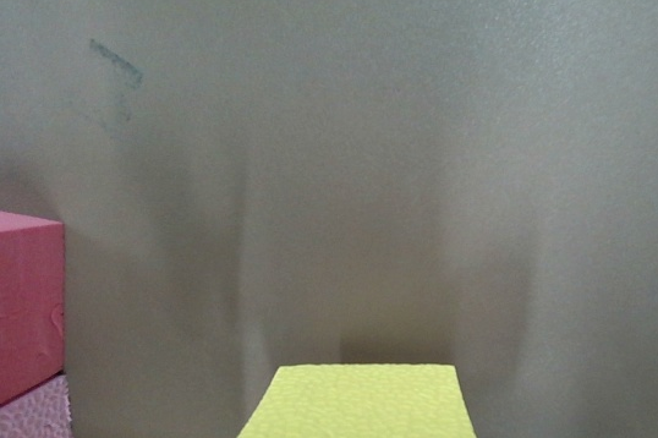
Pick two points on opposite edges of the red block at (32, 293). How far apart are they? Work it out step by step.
Actual span ≈ 6.1 cm
Edge pixels: (32, 218), (32, 387)
Span in pixels = 387 − 218 = 169 px
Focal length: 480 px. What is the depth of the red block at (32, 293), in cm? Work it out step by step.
Distance from the camera = focal length × actual span ÷ span in pixels = 480 × 6.1 ÷ 169 = 17.3 cm
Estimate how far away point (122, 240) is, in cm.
17.1
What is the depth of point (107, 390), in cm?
18.6
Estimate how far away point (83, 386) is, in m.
0.186
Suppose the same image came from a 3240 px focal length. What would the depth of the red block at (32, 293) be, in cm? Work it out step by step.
Distance from the camera = focal length × actual span ÷ span in pixels = 3240 × 6.1 ÷ 169 = 116.9 cm
